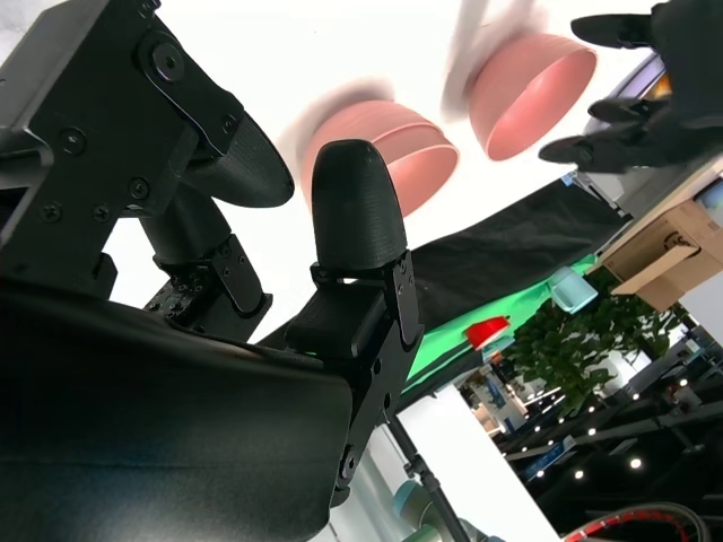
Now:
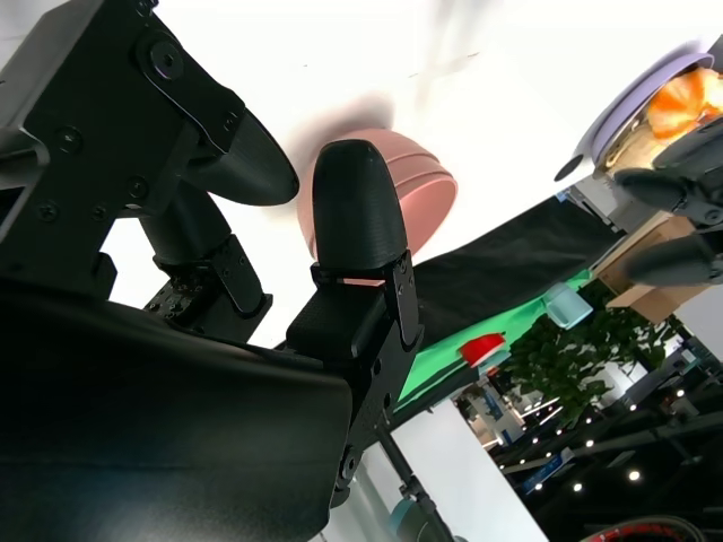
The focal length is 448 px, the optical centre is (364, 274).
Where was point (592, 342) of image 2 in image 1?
[596, 331]
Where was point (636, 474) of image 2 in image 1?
[638, 462]
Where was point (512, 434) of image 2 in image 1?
[514, 422]
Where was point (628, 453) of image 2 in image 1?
[630, 441]
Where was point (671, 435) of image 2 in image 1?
[673, 423]
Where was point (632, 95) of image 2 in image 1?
[642, 73]
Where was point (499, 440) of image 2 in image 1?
[502, 428]
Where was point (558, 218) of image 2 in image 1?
[565, 201]
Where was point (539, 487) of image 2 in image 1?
[541, 474]
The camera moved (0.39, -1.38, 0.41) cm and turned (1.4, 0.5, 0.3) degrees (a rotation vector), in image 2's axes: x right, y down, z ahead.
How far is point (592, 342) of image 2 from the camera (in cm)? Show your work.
Same point in image 1: (596, 331)
Lens distortion: small
Corrected for the turn = (596, 331) rotated by (-1.4, -0.5, -0.3) degrees = (592, 341)
Disparity in y = 341 - 342 = -1 px, too small to triangulate
Depth ~ 363.2 cm
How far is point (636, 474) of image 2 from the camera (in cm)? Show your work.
Same point in image 1: (638, 462)
Lens distortion: small
Corrected for the turn = (638, 462) rotated by (-1.4, -0.5, -0.3) degrees = (637, 473)
Disparity in x = 637 - 636 = 1 px, too small to triangulate
Depth ~ 507.9 cm
